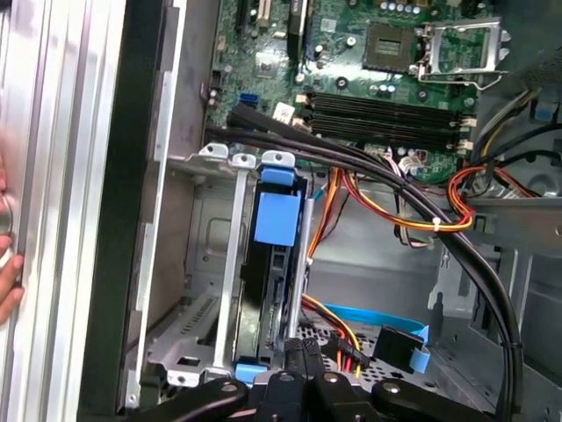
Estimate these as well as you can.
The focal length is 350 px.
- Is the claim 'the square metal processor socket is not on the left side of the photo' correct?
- yes
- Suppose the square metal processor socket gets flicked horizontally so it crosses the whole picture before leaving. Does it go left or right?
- left
